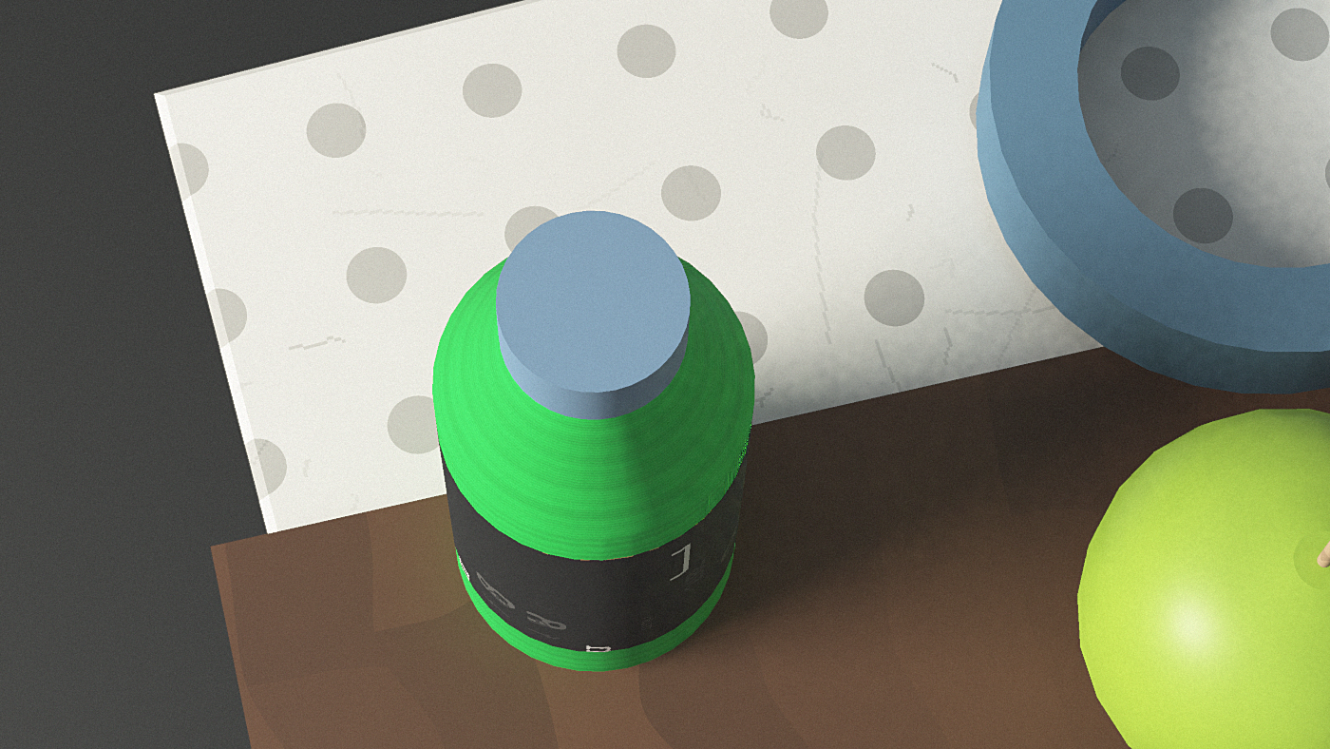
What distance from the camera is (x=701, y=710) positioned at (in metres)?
0.601

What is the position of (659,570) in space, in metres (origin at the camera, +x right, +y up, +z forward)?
(-0.001, -0.034, 0.547)

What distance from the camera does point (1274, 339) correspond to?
60.2cm

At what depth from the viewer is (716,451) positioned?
20.50 inches

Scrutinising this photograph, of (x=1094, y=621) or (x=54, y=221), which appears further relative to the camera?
(x=54, y=221)

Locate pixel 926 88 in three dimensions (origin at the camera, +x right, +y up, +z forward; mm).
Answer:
(53, 58, 648)

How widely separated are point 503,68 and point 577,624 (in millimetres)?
132

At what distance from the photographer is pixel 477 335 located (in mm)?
517

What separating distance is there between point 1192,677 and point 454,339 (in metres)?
0.139

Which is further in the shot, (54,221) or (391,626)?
(54,221)

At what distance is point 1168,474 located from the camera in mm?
561

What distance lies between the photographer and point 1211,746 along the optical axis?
55.0cm

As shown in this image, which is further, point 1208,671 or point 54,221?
point 54,221

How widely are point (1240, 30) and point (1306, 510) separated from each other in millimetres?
142

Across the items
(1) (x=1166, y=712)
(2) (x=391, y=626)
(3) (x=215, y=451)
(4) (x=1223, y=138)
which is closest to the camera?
(1) (x=1166, y=712)

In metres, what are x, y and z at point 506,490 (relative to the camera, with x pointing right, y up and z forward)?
(-0.026, -0.019, 0.518)

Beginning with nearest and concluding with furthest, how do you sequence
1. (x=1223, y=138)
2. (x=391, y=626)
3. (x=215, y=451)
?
(x=391, y=626) → (x=1223, y=138) → (x=215, y=451)

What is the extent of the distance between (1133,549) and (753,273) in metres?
0.112

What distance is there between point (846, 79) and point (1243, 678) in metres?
0.166

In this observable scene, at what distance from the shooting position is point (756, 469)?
2.025 feet

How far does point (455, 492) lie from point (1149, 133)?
18.1 cm

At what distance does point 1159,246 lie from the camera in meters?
0.608

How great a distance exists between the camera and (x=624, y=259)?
0.495 meters
